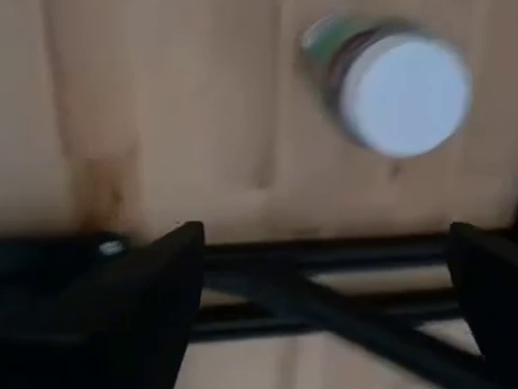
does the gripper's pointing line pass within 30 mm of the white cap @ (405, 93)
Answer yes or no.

no

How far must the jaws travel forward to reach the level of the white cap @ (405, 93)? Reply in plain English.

The forward offset of the white cap @ (405, 93) from the gripper's fingertips along the approach axis is 92 mm.

